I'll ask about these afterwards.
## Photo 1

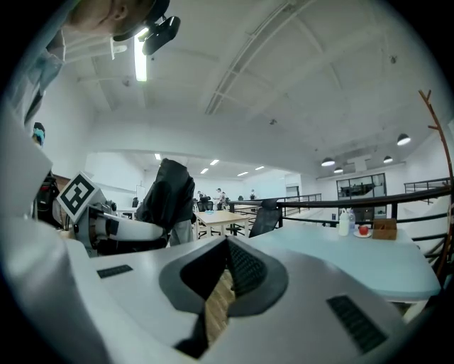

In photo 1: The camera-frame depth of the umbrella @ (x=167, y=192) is 0.15 meters.
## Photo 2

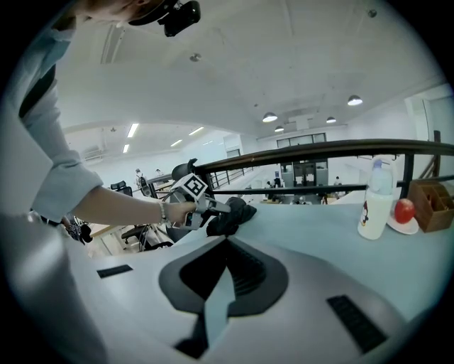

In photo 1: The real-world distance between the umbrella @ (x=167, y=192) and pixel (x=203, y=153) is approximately 2.57 meters.
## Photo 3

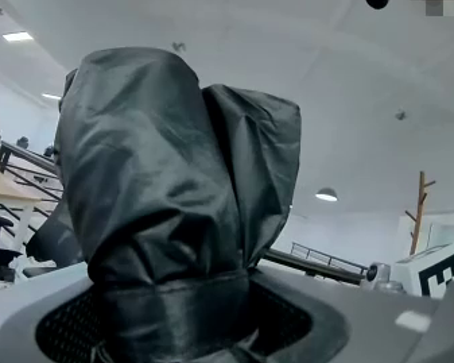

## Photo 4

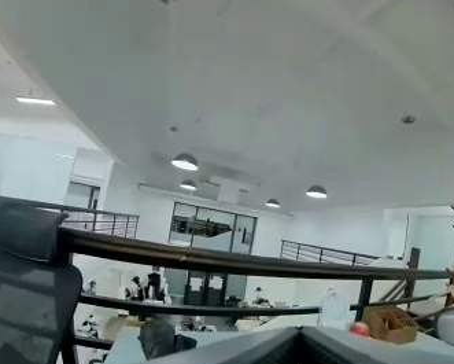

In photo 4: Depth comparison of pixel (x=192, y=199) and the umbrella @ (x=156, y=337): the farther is pixel (x=192, y=199).
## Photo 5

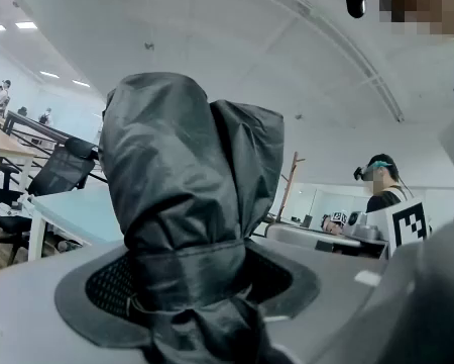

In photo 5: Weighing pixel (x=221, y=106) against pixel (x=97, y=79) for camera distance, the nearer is pixel (x=221, y=106).
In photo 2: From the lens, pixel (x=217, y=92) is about 2.82 meters away.
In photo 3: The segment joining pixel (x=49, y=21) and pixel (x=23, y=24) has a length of 0.28 meters.
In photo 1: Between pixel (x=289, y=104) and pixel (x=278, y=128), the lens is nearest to pixel (x=289, y=104).
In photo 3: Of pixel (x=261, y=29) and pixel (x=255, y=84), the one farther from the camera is pixel (x=255, y=84).
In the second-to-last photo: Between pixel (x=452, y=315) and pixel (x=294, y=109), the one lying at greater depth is pixel (x=294, y=109).
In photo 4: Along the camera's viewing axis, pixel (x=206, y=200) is 7.38 meters out.
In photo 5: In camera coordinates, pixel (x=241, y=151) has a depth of 0.11 meters.
